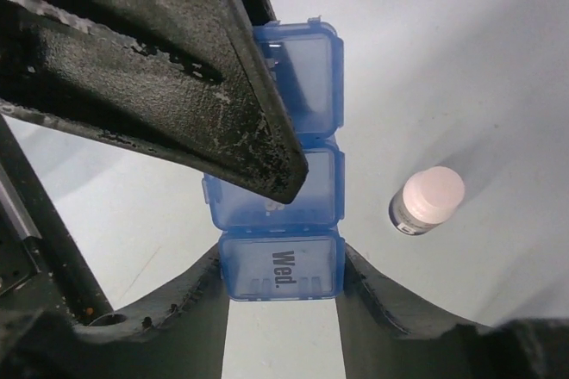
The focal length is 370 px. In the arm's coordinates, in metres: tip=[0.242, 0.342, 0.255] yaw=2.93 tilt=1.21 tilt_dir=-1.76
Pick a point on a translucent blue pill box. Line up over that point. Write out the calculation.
Translucent blue pill box: pixel (280, 266)
Where the gripper would land: (283, 250)
Error right in the image ≈ 0.001 m
Error up in the image ≈ -0.012 m
Image right, in the arm's axes = (cos(yaw), sin(yaw)) = (cos(2.93), sin(2.93)) = (-0.978, 0.210)
Image up, in the arm's axes = (-sin(yaw), cos(yaw)) = (-0.210, -0.978)
Move = error right · image right + error up · image up = 0.001 · (-0.978, 0.210) + (-0.012) · (-0.210, -0.978) = (0.002, 0.012) m
Goal = tip + move = (0.242, 0.342) + (0.002, 0.012) = (0.244, 0.354) m
Length of the move = √(0.002² + 0.012²) = 0.012 m
Lined up before moving (within 0.02 m)? 0.012 < 0.02, so yes
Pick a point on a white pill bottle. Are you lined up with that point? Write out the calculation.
White pill bottle: pixel (425, 201)
Where the gripper would land: (283, 250)
Error right in the image ≈ 0.110 m
Error up in the image ≈ 0.073 m
Image right, in the arm's axes = (cos(yaw), sin(yaw)) = (cos(2.93), sin(2.93)) = (-0.978, 0.210)
Image up, in the arm's axes = (-sin(yaw), cos(yaw)) = (-0.210, -0.978)
Move = error right · image right + error up · image up = 0.110 · (-0.978, 0.210) + 0.073 · (-0.210, -0.978) = (-0.123, -0.048) m
Goal = tip + move = (0.242, 0.342) + (-0.123, -0.048) = (0.119, 0.294) m
Length of the move = √((-0.123)² + (-0.048)²) = 0.132 m
Lined up (within 0.02 m)? 0.132 ≥ 0.02, so no
